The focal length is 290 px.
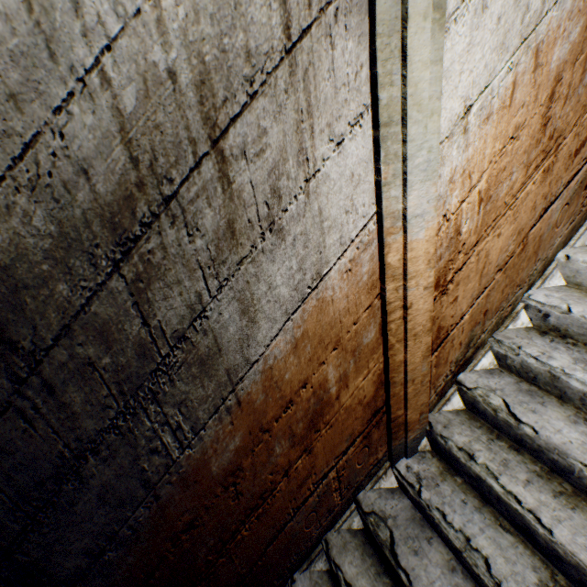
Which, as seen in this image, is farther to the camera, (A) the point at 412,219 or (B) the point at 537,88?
(B) the point at 537,88

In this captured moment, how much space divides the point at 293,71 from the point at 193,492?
4.90 feet

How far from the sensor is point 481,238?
1.37 m

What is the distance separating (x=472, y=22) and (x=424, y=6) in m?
0.29

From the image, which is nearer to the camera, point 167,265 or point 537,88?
point 167,265

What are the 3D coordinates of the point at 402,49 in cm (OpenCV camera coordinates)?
(32, -71, 86)

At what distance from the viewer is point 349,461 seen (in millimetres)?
1546

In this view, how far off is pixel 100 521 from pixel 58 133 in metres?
1.22

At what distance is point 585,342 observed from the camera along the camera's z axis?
1.48 metres

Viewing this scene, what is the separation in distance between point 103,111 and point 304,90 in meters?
0.51

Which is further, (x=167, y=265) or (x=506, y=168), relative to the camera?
(x=506, y=168)

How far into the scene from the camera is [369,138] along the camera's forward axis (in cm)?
96

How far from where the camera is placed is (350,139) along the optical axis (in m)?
0.93

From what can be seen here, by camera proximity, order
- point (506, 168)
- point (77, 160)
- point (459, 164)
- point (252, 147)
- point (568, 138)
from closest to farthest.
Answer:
point (77, 160) < point (252, 147) < point (459, 164) < point (506, 168) < point (568, 138)

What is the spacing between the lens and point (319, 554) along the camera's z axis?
1.70m

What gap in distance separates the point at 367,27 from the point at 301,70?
0.24 m

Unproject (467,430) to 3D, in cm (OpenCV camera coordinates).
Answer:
(94, 74, 158)

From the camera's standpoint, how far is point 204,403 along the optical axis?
104 cm

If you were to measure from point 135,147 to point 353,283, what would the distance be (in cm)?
81

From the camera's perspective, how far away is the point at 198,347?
0.96m

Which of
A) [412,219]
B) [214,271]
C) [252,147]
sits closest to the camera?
[252,147]

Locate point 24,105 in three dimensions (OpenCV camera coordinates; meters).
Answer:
(-0.48, -0.34, 0.53)

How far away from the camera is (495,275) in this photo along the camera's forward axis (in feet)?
4.98
